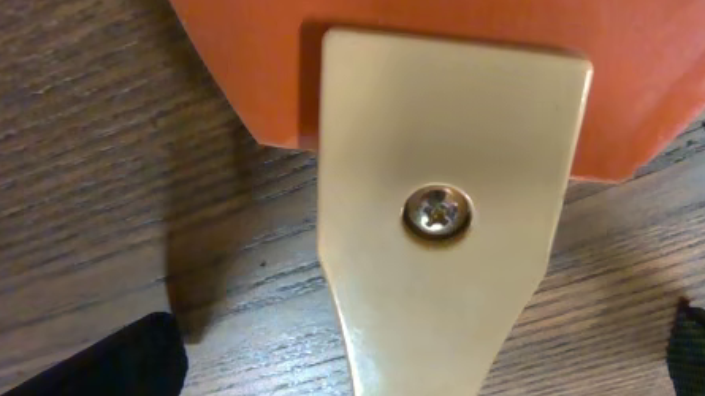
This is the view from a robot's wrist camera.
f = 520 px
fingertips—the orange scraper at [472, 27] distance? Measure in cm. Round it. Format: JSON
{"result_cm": 6}

